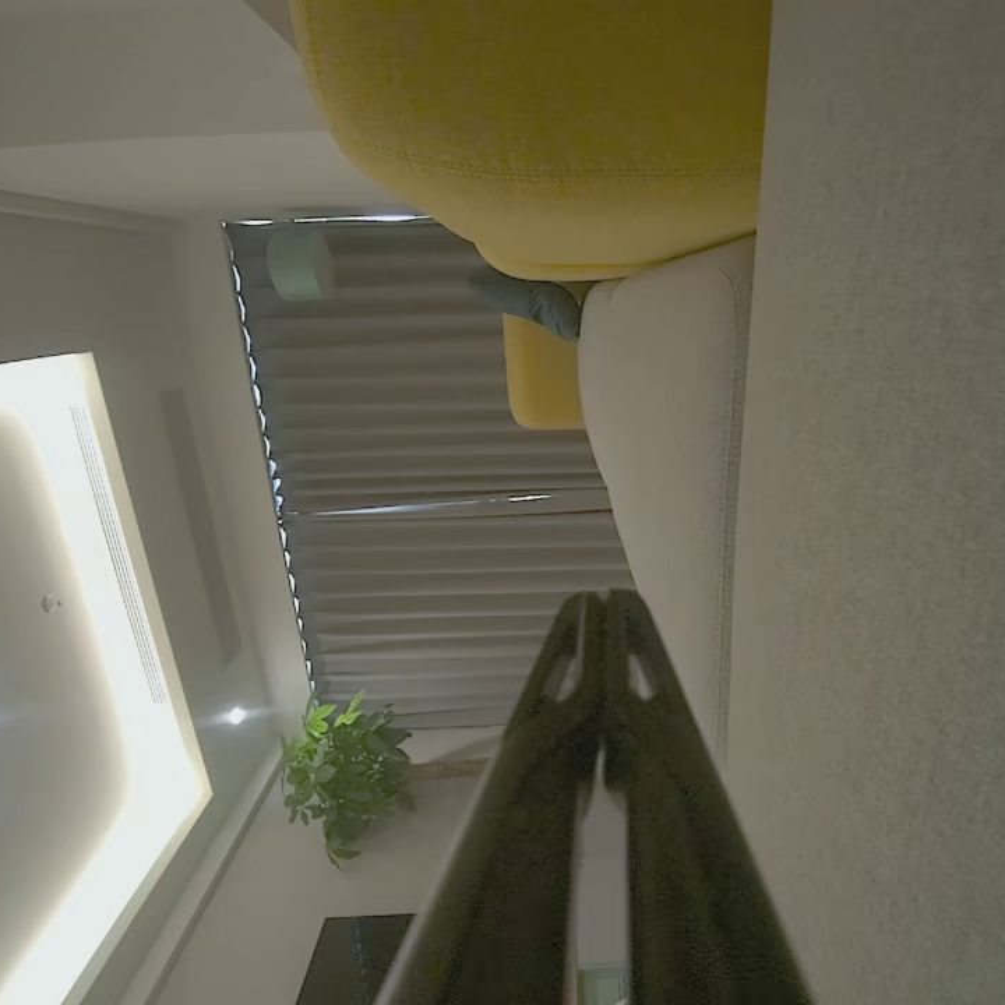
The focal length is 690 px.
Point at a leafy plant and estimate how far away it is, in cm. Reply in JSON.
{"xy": [345, 758], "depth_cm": 348.6}
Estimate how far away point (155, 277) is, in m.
3.254
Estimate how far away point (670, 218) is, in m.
0.567
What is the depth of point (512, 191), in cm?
51.1
